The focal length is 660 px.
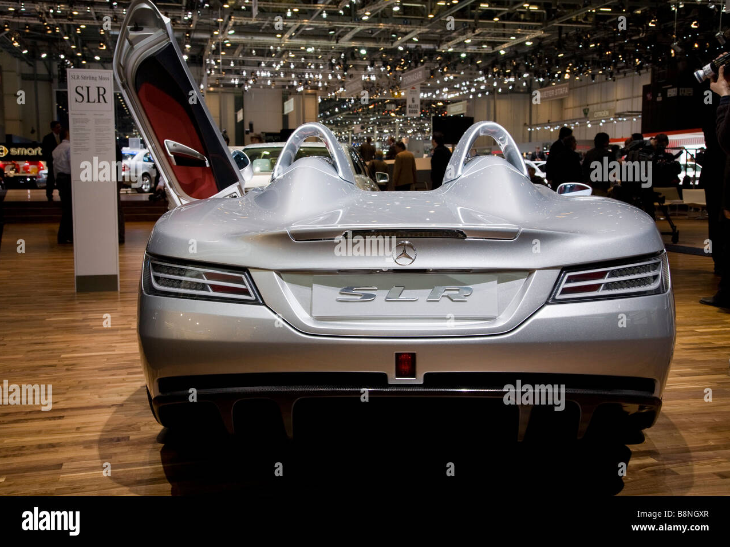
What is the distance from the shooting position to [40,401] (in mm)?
3079

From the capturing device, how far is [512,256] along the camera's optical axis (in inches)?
65.5

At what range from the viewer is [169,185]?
4.11m

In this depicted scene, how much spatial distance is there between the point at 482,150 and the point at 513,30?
14904 millimetres

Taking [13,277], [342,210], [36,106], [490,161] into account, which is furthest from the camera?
[36,106]

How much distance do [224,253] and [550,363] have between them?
0.87 metres

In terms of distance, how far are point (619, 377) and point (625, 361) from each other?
0.15 ft

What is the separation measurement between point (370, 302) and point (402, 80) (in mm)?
21650

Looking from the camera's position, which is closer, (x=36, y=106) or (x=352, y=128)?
(x=36, y=106)

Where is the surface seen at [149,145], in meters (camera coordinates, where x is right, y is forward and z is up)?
(-1.30, 3.98, 0.78)

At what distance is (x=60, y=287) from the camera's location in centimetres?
647

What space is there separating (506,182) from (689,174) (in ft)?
83.5

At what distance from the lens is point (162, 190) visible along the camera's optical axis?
16.7 m

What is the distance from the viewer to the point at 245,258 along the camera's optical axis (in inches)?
66.8

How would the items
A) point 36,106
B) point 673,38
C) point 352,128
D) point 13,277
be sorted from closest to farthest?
point 13,277 < point 673,38 < point 36,106 < point 352,128

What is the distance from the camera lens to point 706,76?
11.7ft

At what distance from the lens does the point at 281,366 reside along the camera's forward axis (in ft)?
5.37

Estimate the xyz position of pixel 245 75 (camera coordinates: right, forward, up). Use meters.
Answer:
(-5.34, 29.47, 8.89)

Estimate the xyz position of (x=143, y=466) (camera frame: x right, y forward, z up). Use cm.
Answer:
(-78, 232, -68)

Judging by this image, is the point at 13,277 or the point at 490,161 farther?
the point at 13,277

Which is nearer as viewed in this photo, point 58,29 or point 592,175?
point 592,175

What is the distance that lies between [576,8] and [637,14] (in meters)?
2.16

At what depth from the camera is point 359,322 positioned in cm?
165
